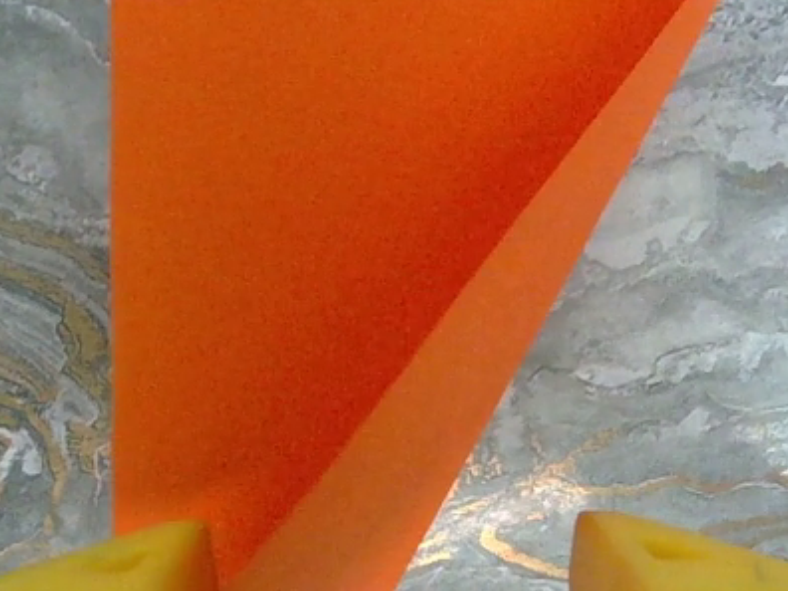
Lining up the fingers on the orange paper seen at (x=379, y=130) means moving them 0.002 metres left and 0.041 metres up.
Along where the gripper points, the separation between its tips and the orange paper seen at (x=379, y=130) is 0.040 metres.
